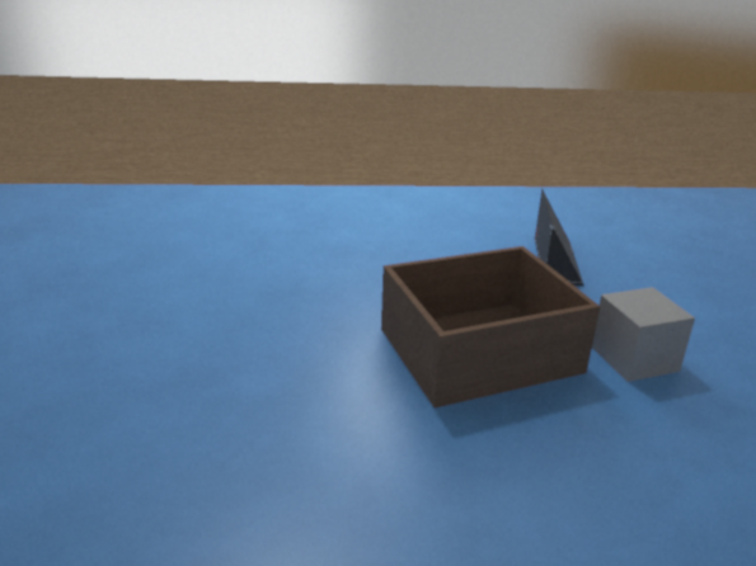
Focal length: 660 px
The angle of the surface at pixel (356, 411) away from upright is 90°.
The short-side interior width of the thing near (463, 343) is 0.116 m.
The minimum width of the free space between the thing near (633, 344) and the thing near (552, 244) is 0.109 m.
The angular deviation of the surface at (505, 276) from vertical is 0°.
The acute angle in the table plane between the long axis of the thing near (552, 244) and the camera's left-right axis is 83°.
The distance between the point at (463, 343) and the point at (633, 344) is 0.161 m.
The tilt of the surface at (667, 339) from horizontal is 90°.
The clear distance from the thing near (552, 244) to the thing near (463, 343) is 0.067 m.
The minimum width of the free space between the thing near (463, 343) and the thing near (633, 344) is 0.028 m.
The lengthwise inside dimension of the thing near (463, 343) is 0.141 m.
